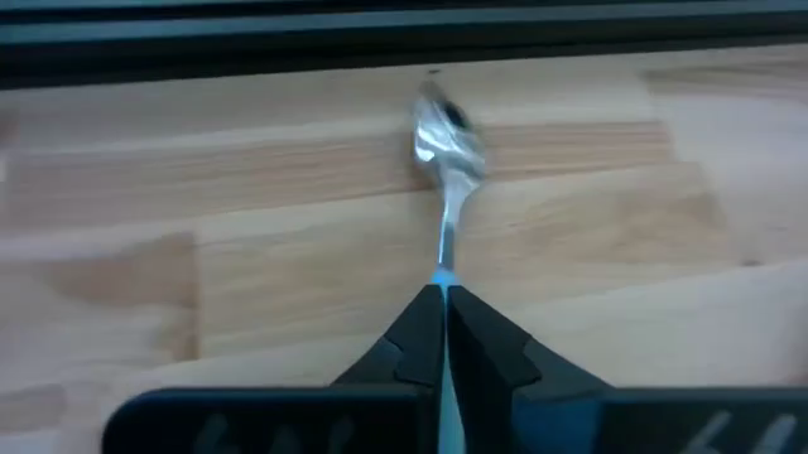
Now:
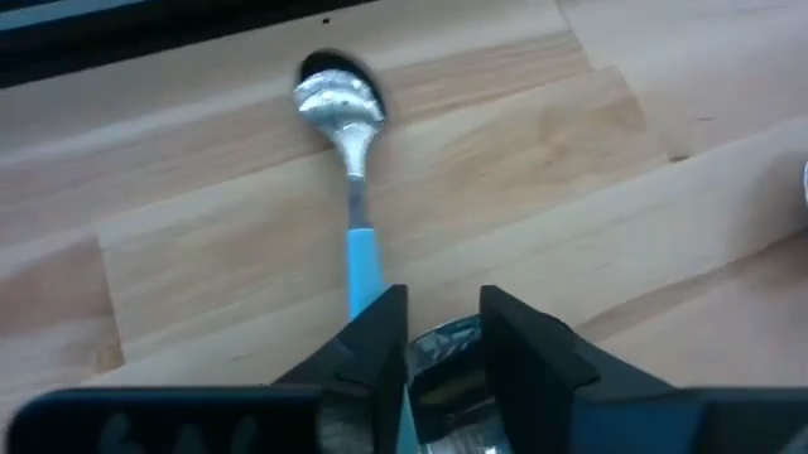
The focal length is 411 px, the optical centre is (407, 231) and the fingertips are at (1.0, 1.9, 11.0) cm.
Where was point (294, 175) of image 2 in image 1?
[391, 209]
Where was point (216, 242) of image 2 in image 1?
[306, 258]
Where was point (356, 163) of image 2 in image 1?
[453, 209]
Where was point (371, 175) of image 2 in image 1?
[463, 224]
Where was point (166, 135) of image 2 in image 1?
[275, 149]
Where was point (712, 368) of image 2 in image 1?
out of view
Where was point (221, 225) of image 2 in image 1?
[314, 242]
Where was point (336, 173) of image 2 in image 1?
[433, 215]
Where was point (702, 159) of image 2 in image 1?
[772, 269]
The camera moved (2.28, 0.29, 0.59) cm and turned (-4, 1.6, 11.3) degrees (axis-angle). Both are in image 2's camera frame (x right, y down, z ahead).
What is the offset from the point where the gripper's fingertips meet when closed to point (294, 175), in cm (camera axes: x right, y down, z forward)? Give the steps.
Match in image 1: (391, 209)
Lens distortion: small
Without the rotation = (391, 209) rotated by (4, -1.6, -11.3) degrees = (373, 185)
Parallax in x = 373 - 294 = 79 px
Pixels from centre = 373 - 407 = -34 px
Depth = (focal length · move right - pixels from centre · move ahead) / parallax = (411 · 2.28 - (-34) · 0.59) / 79 = (937.08 - (-20.06)) / 79 = 957.14 / 79 = 12.1 cm
Right of the camera = (x - centre x) · depth / focal length = (294 - 407) · 12.1 / 411 = -3.3 cm
Down from the camera = (y - centre y) · depth / focal length = (175 - 231) · 12.1 / 411 = -1.6 cm
Offset = (right, down, depth) - fingertips = (-3.3, -1.6, 12.1) - (1.0, 1.9, 11.0) = (-4.3, -3.5, 1.1) cm
Is that point where the fingertips would close? no
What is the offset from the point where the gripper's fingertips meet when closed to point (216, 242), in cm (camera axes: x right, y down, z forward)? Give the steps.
Match in image 1: (306, 258)
Lens distortion: small
Without the rotation = (306, 258) rotated by (4, -1.6, -11.3) degrees = (299, 250)
Parallax in x = 299 - 216 = 83 px
Pixels from centre = 299 - 407 = -108 px
Depth = (focal length · move right - pixels from centre · move ahead) / parallax = (411 · 2.28 - (-108) · 0.59) / 83 = (937.08 - (-63.72)) / 83 = 1000.8 / 83 = 12.1 cm
Right of the camera = (x - centre x) · depth / focal length = (216 - 407) · 12.1 / 411 = -5.6 cm
Down from the camera = (y - centre y) · depth / focal length = (242 - 231) · 12.1 / 411 = 0.3 cm
Offset = (right, down, depth) - fingertips = (-5.6, 0.3, 12.1) - (1.0, 1.9, 11.0) = (-6.6, -1.6, 1.1) cm
Is that point where the fingertips would close? no
